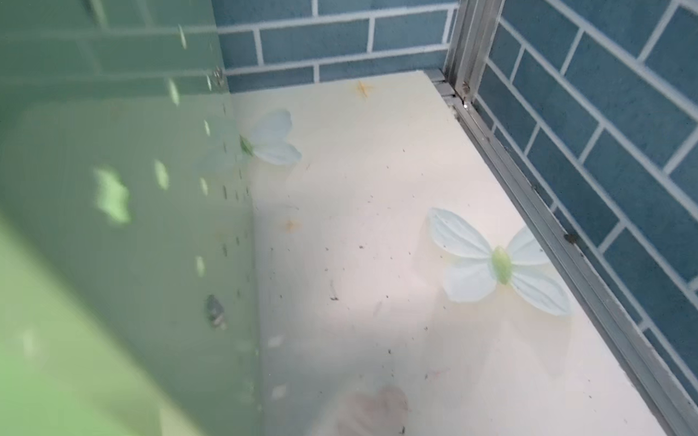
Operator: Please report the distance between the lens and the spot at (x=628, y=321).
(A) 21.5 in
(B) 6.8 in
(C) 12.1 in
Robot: C
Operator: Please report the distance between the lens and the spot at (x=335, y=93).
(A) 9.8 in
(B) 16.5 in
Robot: B
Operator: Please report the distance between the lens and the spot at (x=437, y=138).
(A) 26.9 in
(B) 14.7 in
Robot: B
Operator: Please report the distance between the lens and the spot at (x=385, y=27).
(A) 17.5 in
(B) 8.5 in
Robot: A
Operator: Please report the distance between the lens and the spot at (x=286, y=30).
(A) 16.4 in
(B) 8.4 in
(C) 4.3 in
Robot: A
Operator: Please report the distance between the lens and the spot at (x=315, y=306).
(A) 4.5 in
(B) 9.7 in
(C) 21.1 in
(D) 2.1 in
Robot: B
